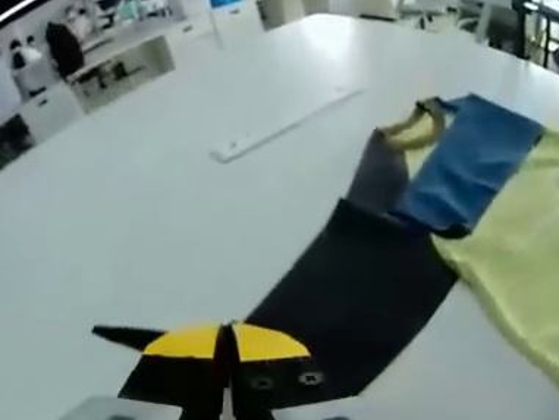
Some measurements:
Query: How big is the depth gap between the surface at 222,25 and the surface at 134,138 in millimetres?
Result: 1459
Query: How big is the depth gap between the surface at 298,134 and the surface at 476,171 in millimetres?
Result: 136
Query: How big is the depth gap between the surface at 368,137 and the surface at 257,339 in millimetres?
Result: 310
Query: Say the depth of the surface at 55,243. Report lengths in millimetres.
Result: 379
Query: How far from the surface at 476,171 is the surface at 222,25 in millimetres?
Result: 2257
